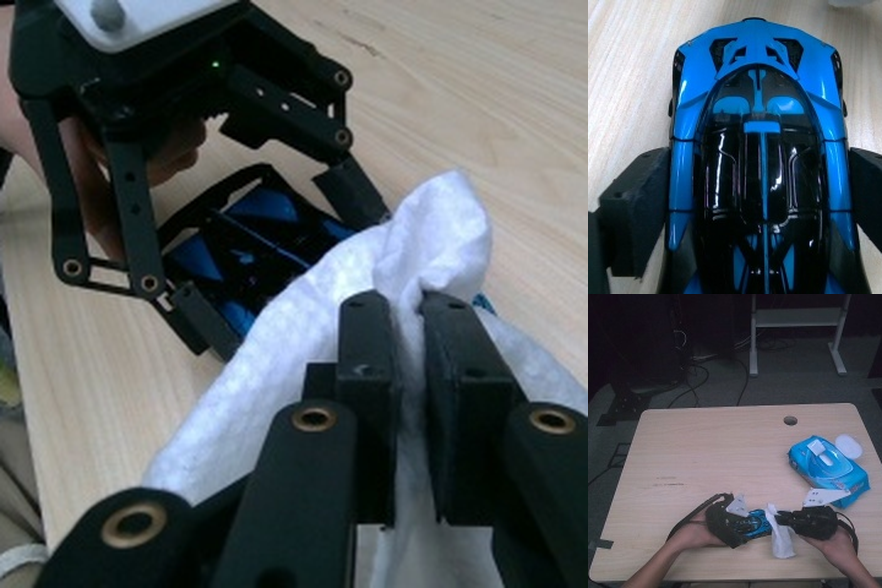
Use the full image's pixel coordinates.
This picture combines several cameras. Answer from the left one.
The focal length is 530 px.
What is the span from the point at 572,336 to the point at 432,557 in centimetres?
12.5

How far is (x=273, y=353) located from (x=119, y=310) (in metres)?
0.175

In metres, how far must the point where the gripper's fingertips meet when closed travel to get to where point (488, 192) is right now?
0.155

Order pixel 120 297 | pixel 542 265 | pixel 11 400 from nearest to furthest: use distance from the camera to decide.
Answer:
pixel 542 265 → pixel 120 297 → pixel 11 400

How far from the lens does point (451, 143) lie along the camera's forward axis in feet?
0.881

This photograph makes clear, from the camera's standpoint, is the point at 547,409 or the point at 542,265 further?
the point at 542,265

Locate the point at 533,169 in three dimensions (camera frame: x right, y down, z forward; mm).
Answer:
(112, -58, 240)

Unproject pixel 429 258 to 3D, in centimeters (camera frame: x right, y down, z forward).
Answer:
(2.9, -0.8, 11.1)

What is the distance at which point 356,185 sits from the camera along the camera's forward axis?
0.651 ft

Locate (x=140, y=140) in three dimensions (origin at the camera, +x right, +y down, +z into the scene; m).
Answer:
(-0.049, -0.050, 0.178)

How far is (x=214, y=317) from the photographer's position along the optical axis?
0.181 meters

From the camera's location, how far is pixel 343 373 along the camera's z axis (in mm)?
73

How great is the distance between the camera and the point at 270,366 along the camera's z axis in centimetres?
9.5

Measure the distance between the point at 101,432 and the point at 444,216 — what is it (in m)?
0.158

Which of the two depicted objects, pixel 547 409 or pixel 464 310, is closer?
pixel 547 409

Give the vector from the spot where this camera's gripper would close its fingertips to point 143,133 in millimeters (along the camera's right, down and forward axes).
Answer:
(-69, -59, 67)

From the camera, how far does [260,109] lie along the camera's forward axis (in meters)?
0.183

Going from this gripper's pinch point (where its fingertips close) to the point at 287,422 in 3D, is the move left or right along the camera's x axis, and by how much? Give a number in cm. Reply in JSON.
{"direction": "left", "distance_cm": 2.1}

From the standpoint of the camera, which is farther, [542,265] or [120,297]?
[120,297]

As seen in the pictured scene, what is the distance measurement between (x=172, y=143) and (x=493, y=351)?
0.529 ft

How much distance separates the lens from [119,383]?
0.223 meters

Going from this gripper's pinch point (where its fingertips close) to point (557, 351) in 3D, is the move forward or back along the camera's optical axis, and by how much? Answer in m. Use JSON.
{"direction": "forward", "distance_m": 0.066}

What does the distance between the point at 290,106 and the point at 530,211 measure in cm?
11.4

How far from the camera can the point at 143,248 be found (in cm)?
17.5

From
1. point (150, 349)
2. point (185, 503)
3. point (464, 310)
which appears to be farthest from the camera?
point (150, 349)

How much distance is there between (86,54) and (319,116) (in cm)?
7.6

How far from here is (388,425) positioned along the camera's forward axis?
2.84 inches
